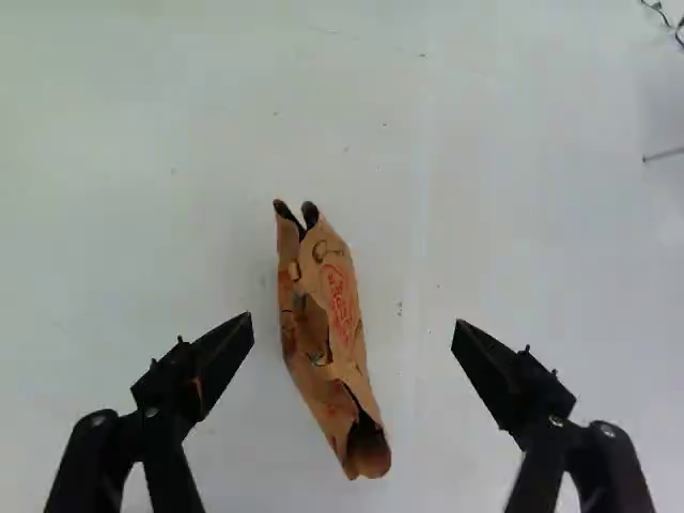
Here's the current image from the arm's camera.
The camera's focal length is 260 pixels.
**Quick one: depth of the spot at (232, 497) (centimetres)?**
The depth of the spot at (232, 497) is 55.4 centimetres.

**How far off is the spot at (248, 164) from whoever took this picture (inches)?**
In this image, the depth of the spot at (248, 164) is roughly 26.4 inches.

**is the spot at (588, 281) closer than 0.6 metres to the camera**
No.

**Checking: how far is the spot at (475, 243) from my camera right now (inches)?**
The camera is separated from the spot at (475, 243) by 29.4 inches.

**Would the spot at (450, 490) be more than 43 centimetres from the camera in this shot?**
Yes.

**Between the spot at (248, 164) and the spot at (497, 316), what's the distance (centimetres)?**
A string stretched from the spot at (248, 164) to the spot at (497, 316) would measure 80.4 centimetres.

